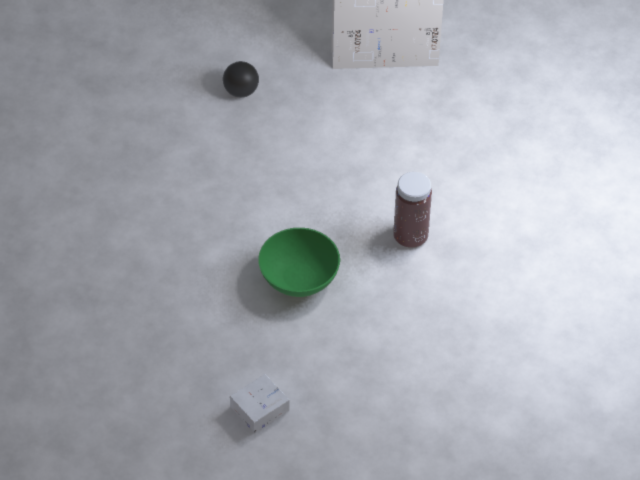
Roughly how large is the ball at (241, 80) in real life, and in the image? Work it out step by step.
Real size ~ 6.5 cm
Edge pixels: (241, 61), (241, 97)
Apparent size = 97 - 61 = 36 px
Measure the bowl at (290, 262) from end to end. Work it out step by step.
Real size ~ 13.6 cm
Edge pixels: (259, 262), (339, 262)
Apparent size = 339 - 259 = 80 px
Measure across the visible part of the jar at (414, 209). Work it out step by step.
Real size ~ 5.9 cm
Edge pixels: (395, 208), (430, 210)
Apparent size = sqrt((430 - 395)**2 + (210 - 208)**2) = 35 px
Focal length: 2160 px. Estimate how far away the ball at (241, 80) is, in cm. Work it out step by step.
Depth = focal length * real size / apparent size = 2160 * 6.5 / 36 = 390.0 cm
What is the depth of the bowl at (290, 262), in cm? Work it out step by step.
Depth = focal length * real size / apparent size = 2160 * 13.6 / 80 = 367.2 cm
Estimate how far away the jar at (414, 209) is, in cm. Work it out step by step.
Depth = focal length * real size / apparent size = 2160 * 5.9 / 35 = 364.1 cm
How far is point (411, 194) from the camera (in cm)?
363.4
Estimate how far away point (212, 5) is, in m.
4.106
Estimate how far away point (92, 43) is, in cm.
404.1
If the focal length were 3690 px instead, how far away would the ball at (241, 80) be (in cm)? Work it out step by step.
Depth = focal length * real size / apparent size = 3690 * 6.5 / 36 = 666.2 cm
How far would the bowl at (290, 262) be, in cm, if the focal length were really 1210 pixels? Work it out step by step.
Depth = focal length * real size / apparent size = 1210 * 13.6 / 80 = 205.7 cm
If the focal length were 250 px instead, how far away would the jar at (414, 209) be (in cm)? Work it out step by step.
Depth = focal length * real size / apparent size = 250 * 5.9 / 35 = 42.1 cm
